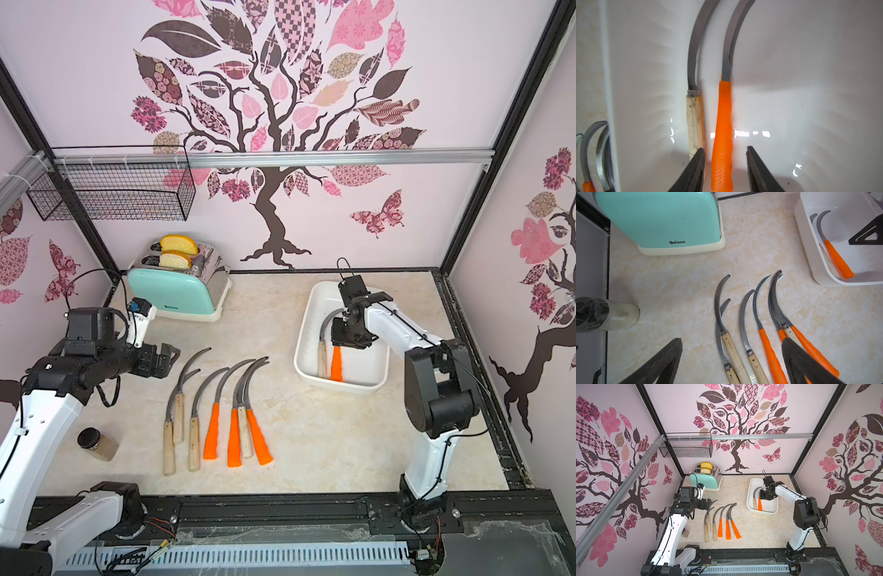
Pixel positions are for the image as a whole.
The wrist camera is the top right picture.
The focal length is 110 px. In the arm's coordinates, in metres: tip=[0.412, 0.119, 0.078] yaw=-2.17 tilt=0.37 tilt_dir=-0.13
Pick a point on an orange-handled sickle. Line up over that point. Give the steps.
Orange-handled sickle: at (723, 132)
Spot straight below the gripper: (733, 128)
Offset right in the picture ~ -0.012 m
Offset up in the picture ~ -0.003 m
Picture right, in the arm's axes = (cos(yaw), sin(yaw)) = (cos(-2.17), sin(-2.17)) = (-0.564, -0.826)
Picture up, in the arm's axes = (-sin(yaw), cos(yaw)) = (0.826, -0.564)
Move = offset right * picture right + offset up * picture up = -0.012 * (-0.564, -0.826) + (-0.003) * (0.826, -0.564) = (0.004, 0.012) m
Goal = tip + move = (0.412, 0.119) + (0.004, 0.012) = (0.416, 0.131) m
Length of the move = sqrt(0.004**2 + 0.012**2) = 0.013 m
Already lined up (within 0.02 m)? 0.013 < 0.02, so yes
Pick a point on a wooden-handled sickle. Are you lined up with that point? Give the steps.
Wooden-handled sickle: at (694, 119)
Spot straight below the gripper: (733, 128)
Offset right in the picture ~ -0.052 m
Offset up in the picture ~ 0.009 m
Picture right, in the arm's axes = (cos(yaw), sin(yaw)) = (cos(-2.17), sin(-2.17)) = (-0.564, -0.826)
Picture up, in the arm's axes = (-sin(yaw), cos(yaw)) = (0.826, -0.564)
Move = offset right * picture right + offset up * picture up = -0.052 * (-0.564, -0.826) + 0.009 * (0.826, -0.564) = (0.037, 0.038) m
Goal = tip + move = (0.412, 0.119) + (0.037, 0.038) = (0.449, 0.157) m
Length of the move = sqrt(0.037**2 + 0.038**2) = 0.053 m
Lined up (within 0.02 m)? 0.053 >= 0.02, so no
